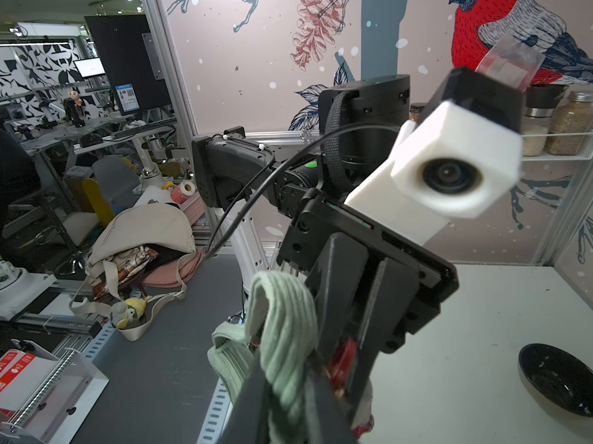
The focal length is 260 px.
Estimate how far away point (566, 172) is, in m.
0.653
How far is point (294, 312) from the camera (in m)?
0.086
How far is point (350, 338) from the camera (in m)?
0.120
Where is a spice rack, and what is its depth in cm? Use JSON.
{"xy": [544, 156], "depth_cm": 55.0}
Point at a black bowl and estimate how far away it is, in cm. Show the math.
Location: (559, 376)
Opposite edges: (549, 399), (579, 360)
Size in pixels = √((579 - 549)² + (399 - 360)²) = 49 px
True size ≈ 8.7 cm
Depth = focal length · true size / size in pixels = 260 · 8.7 / 49 = 46.2 cm
